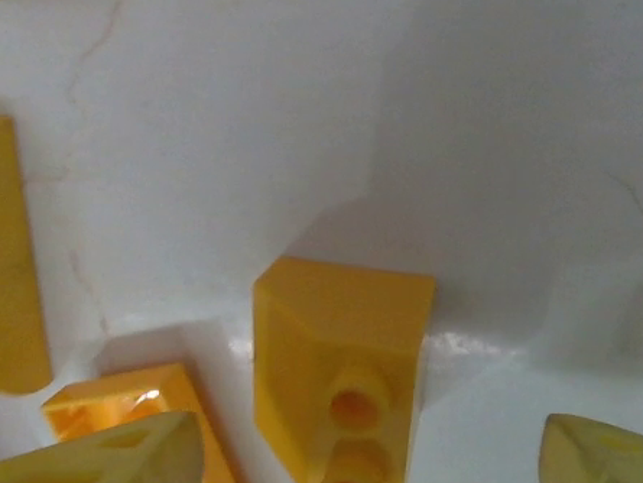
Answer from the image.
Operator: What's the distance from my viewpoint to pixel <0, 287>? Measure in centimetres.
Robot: The camera is 12.2 centimetres from pixel <0, 287>.
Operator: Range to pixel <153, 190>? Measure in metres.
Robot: I'd estimate 0.115 metres.
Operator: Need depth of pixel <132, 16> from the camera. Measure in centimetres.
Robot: It's about 10.4 centimetres away.
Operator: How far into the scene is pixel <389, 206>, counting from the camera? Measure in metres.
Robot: Approximately 0.102 metres.
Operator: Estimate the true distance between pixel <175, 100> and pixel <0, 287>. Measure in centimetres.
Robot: The distance is about 5.5 centimetres.
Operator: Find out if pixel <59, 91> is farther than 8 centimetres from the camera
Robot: yes
